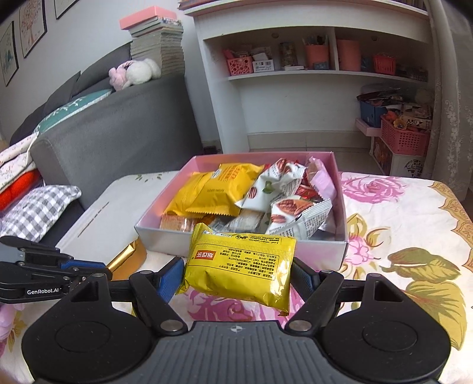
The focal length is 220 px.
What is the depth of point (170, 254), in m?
0.272
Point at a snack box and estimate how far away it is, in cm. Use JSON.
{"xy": [313, 250], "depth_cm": 19.8}
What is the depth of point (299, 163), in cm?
34.4
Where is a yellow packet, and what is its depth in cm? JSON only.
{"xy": [242, 265], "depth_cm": 12.1}
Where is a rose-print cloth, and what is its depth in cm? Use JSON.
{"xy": [414, 213], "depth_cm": 24.5}
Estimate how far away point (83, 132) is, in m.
0.471
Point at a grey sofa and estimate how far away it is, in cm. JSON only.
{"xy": [118, 124], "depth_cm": 59.3}
